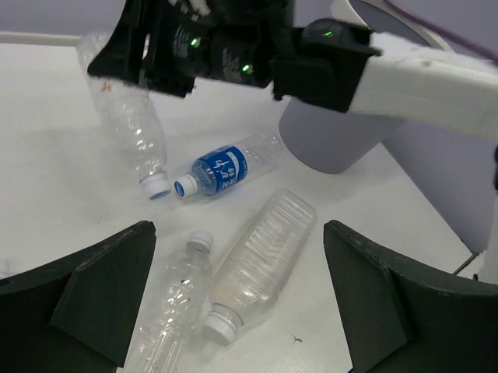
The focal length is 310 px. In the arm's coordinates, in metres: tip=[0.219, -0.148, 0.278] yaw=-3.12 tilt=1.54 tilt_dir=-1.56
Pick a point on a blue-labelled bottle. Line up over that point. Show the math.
Blue-labelled bottle: at (254, 155)
Spot straight below the gripper: (157, 334)
Gap right in the image ≈ 0.111 m
Gap up in the image ≈ 0.298 m
Image right, in the arm's axes = (cos(yaw), sin(yaw)) = (cos(-3.12), sin(-3.12)) = (-1.000, -0.022)
Image up, in the arm's axes = (-sin(yaw), cos(yaw)) = (0.022, -1.000)
Move = gap right × image right + gap up × image up = 0.111 × (-1.000, -0.022) + 0.298 × (0.022, -1.000) = (-0.104, -0.300) m
Target = tip + move = (0.219, -0.148) + (-0.104, -0.300) = (0.115, -0.448) m
Distance to move = √((-0.104)² + (-0.300)²) = 0.318 m
Lined up before the move (within 0.02 m)? 0.318 ≥ 0.02, so no
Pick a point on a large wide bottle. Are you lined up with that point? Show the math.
Large wide bottle: at (250, 281)
Spot straight below the gripper: (157, 334)
Gap right in the image ≈ 0.086 m
Gap up in the image ≈ 0.051 m
Image right, in the arm's axes = (cos(yaw), sin(yaw)) = (cos(-3.12), sin(-3.12)) = (-1.000, -0.022)
Image up, in the arm's axes = (-sin(yaw), cos(yaw)) = (0.022, -1.000)
Move = gap right × image right + gap up × image up = 0.086 × (-1.000, -0.022) + 0.051 × (0.022, -1.000) = (-0.085, -0.053) m
Target = tip + move = (0.219, -0.148) + (-0.085, -0.053) = (0.134, -0.201) m
Distance to move = √((-0.085)² + (-0.053)²) = 0.100 m
Lined up (within 0.02 m)? 0.100 ≥ 0.02, so no
